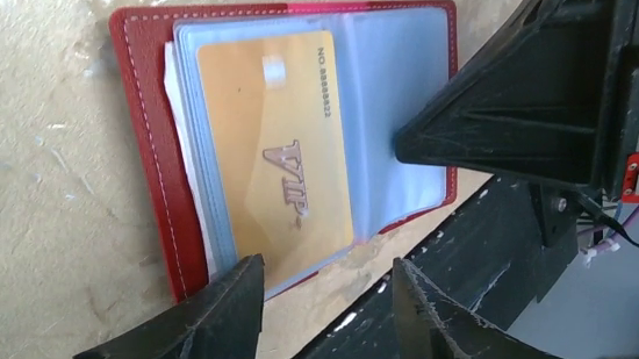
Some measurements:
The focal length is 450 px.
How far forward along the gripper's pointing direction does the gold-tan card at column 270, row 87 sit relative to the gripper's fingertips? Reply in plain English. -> Only counting the approach direction, the gold-tan card at column 270, row 87 is forward of the fingertip plane by 48 mm.
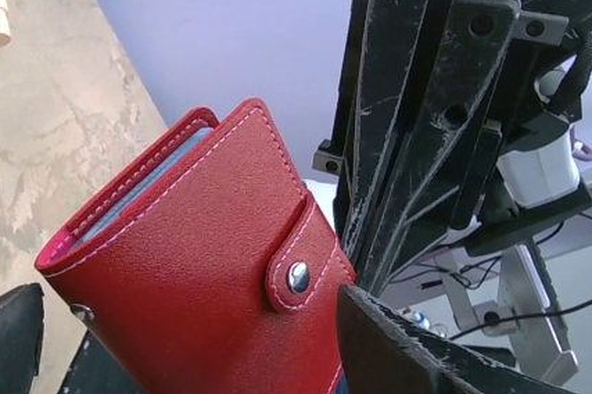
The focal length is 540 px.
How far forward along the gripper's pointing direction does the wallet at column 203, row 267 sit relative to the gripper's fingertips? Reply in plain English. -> Only counting the approach direction, the wallet at column 203, row 267 is forward of the fingertip plane by 6 mm.
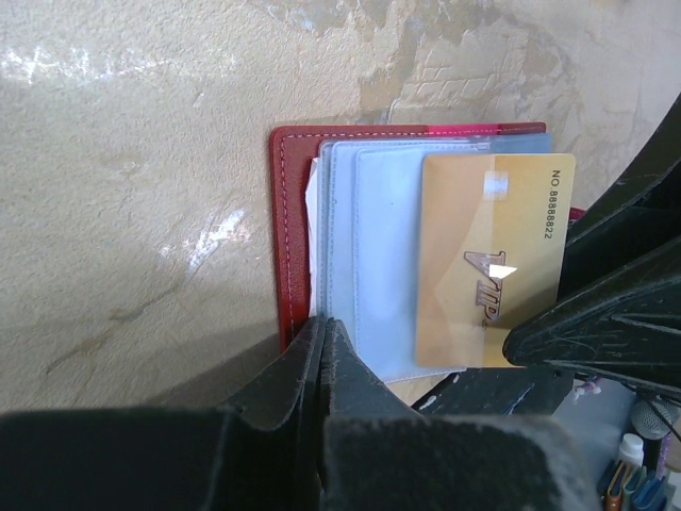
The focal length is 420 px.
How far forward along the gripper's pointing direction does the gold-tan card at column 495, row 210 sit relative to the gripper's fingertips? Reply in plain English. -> Only counting the approach direction, the gold-tan card at column 495, row 210 is forward of the fingertip plane by 29 mm.
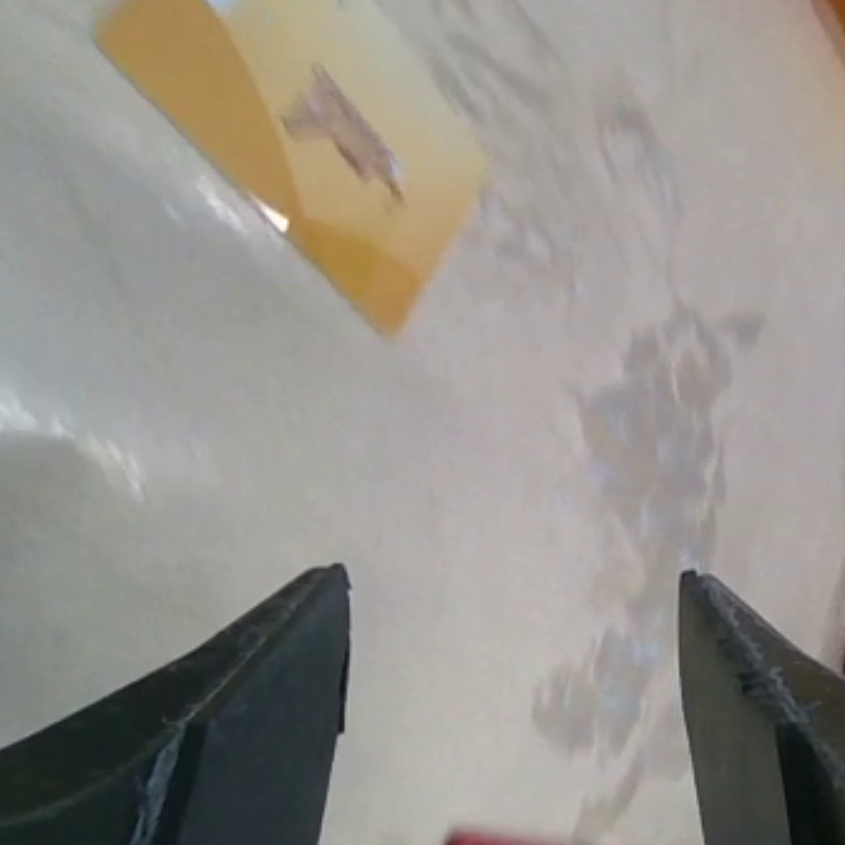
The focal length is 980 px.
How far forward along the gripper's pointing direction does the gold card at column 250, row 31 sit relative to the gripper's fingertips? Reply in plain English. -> Only counting the approach direction, the gold card at column 250, row 31 is forward of the fingertip plane by 96 mm.
